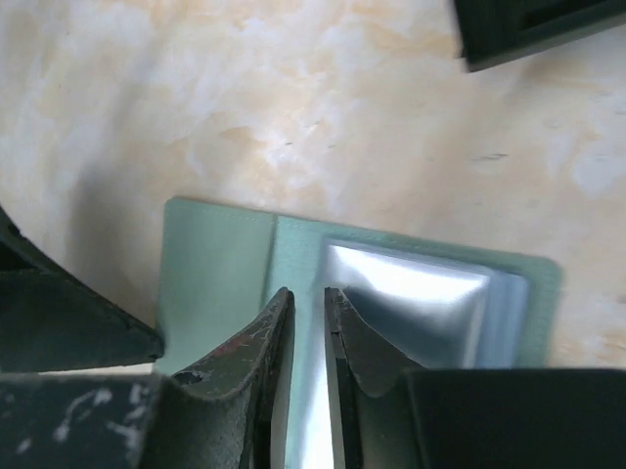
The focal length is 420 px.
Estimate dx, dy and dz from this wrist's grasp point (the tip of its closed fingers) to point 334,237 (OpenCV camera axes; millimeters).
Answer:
(9, -20, 14)

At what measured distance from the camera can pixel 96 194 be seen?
0.213 meters

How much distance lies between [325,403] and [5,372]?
14.0 centimetres

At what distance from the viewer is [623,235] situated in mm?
126

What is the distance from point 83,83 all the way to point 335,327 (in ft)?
0.622

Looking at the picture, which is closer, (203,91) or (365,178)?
(365,178)

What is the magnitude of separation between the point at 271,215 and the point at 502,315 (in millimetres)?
94

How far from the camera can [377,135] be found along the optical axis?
15.5cm

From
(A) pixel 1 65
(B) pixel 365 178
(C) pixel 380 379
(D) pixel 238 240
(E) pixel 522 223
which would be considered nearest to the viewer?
(C) pixel 380 379

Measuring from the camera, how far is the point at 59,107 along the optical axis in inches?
8.68

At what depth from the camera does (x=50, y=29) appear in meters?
0.220

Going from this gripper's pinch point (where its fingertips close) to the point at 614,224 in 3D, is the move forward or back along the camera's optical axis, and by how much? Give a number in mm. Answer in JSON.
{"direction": "back", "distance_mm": 22}

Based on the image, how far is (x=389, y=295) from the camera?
0.154 m

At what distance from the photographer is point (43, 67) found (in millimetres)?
224

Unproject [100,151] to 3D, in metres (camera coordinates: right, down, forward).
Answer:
(-0.105, -0.041, 0.210)

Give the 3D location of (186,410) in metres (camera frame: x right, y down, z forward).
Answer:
(-0.011, 0.015, 0.035)

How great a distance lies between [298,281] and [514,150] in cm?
9.1

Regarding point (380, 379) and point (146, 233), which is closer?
point (380, 379)

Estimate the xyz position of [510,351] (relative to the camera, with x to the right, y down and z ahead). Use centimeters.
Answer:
(6.6, 3.9, 13.9)

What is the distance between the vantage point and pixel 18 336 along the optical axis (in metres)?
0.182

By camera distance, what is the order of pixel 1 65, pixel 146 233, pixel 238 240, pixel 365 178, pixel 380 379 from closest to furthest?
1. pixel 380 379
2. pixel 365 178
3. pixel 238 240
4. pixel 146 233
5. pixel 1 65

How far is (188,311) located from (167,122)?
0.086 metres

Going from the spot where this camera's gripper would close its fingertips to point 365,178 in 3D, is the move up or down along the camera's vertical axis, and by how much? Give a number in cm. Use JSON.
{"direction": "up", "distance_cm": 4.2}

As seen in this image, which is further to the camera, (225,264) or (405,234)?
(225,264)

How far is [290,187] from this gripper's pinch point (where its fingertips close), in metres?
0.046

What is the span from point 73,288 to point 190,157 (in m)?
0.075

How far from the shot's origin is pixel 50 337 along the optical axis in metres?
0.184
